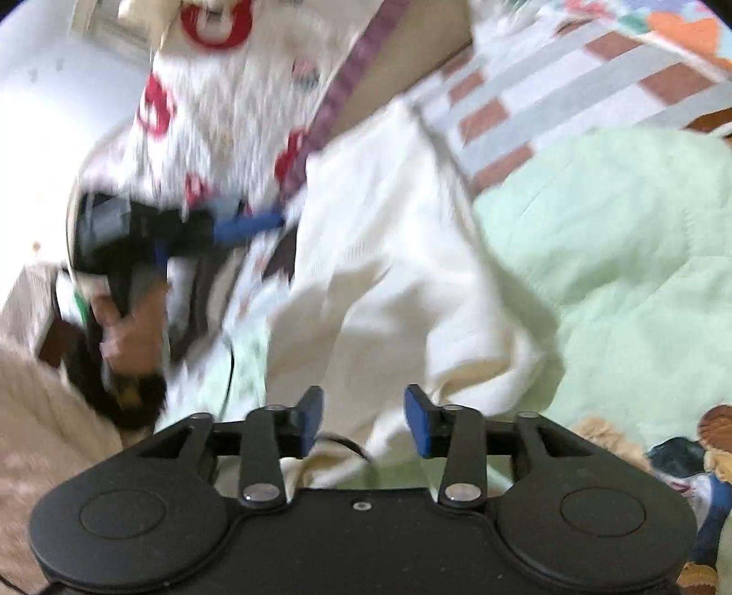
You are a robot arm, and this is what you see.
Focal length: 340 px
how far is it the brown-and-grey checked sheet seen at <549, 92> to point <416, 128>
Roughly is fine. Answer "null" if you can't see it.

220mm

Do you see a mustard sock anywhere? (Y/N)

N

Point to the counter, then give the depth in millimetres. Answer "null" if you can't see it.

null

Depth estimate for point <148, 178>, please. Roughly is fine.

983mm

